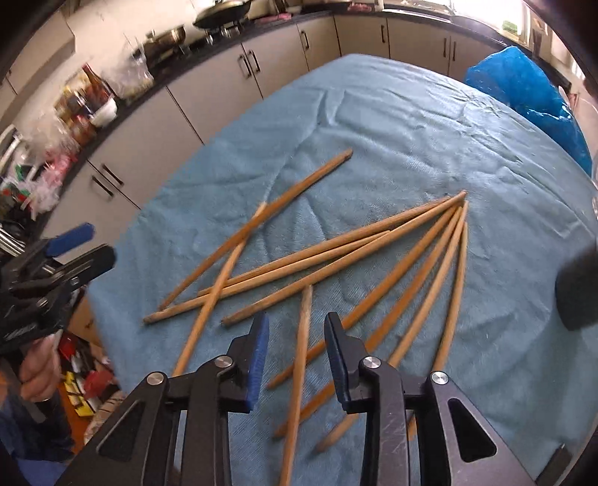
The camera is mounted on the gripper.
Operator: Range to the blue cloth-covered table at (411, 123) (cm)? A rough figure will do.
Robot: 22
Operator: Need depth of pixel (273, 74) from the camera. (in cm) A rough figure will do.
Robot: 88
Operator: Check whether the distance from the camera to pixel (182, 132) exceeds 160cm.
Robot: no
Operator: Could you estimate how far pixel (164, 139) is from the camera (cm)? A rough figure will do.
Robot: 70
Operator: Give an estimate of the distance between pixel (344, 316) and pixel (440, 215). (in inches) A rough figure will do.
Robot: 5
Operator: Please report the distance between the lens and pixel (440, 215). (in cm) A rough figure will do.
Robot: 16
